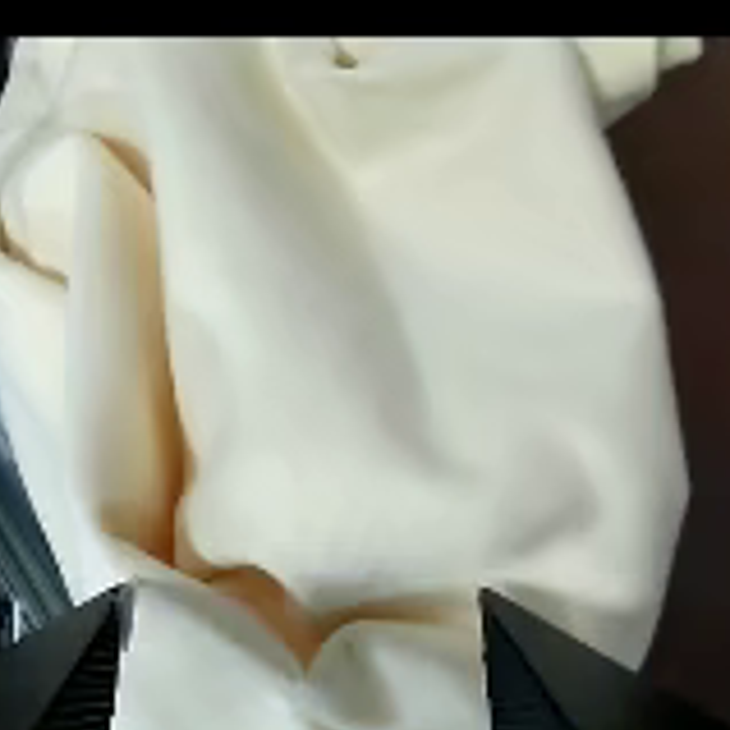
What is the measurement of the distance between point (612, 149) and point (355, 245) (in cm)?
7.9

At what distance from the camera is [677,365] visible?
23.4 centimetres

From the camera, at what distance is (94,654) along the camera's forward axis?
157 millimetres

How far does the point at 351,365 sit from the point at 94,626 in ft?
0.208

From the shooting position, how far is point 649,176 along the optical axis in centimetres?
23.5

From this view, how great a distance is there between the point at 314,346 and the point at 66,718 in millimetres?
76

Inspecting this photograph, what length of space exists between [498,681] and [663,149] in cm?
11.9

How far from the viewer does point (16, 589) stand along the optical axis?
55.7 centimetres

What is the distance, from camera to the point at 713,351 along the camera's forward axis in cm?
22.6

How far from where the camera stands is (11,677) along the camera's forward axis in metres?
0.141

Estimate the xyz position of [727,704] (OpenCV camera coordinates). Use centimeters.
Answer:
(8.0, 7.5, 23.1)

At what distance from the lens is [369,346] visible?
0.189 metres

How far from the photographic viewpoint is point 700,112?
0.223 m

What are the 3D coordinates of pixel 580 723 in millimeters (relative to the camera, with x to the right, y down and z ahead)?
(31, 51, 149)

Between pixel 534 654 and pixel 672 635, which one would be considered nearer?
pixel 534 654

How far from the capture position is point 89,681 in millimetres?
156

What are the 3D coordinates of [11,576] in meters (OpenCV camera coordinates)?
(-0.197, 0.117, 0.566)

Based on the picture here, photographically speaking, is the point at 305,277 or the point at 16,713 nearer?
the point at 16,713

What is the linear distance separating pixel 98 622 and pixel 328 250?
0.253 ft

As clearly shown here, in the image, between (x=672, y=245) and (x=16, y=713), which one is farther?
(x=672, y=245)
